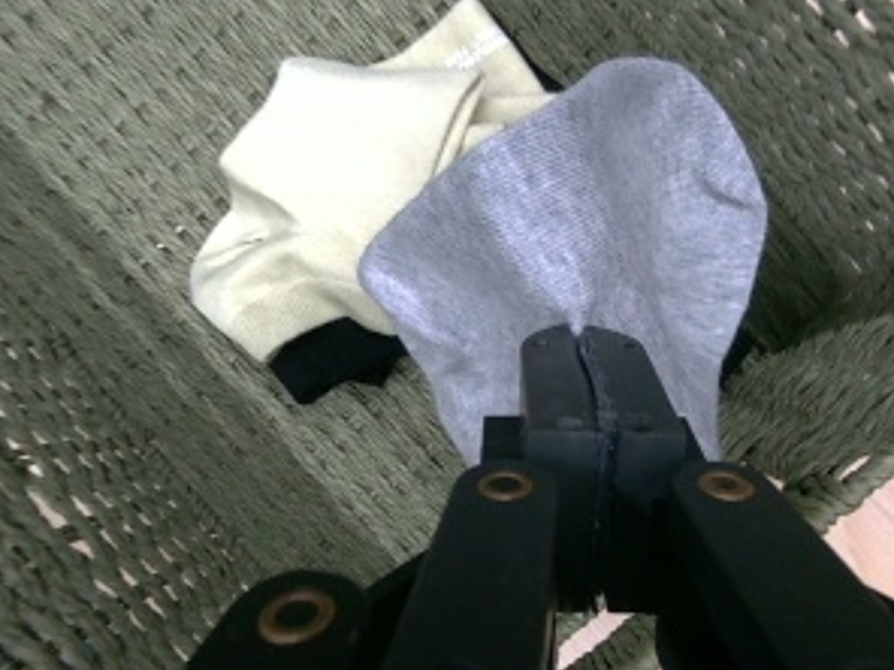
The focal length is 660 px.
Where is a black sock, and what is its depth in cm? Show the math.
Location: (324, 354)
Edge pixels: (329, 324), (344, 382)
Apparent size = √((344 − 329)² + (382 − 324)²) = 60 px
Actual size ≈ 2.1 cm
Depth = focal length × actual size ÷ apparent size = 660 × 2.1 ÷ 60 = 23.1 cm
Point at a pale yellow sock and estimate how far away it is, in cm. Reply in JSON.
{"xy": [318, 173], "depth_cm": 22.2}
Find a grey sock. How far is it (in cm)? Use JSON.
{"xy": [605, 218], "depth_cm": 13.9}
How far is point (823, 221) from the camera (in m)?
0.239
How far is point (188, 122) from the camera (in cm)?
25.2
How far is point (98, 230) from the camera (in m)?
0.253
